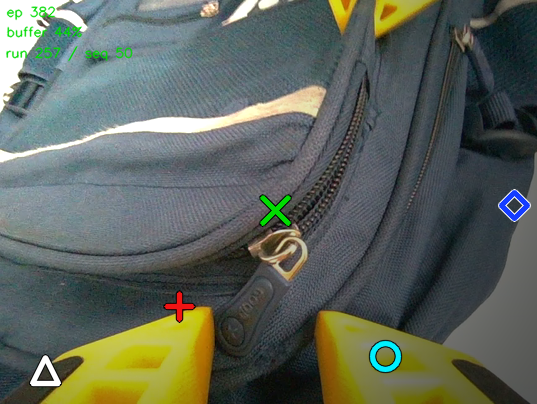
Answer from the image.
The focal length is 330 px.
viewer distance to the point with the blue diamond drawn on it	13.6 centimetres.
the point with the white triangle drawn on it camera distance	6.0 centimetres.
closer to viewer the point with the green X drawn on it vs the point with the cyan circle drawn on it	The point with the cyan circle drawn on it.
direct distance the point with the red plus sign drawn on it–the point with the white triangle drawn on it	5.6 centimetres.
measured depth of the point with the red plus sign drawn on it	11.5 centimetres.
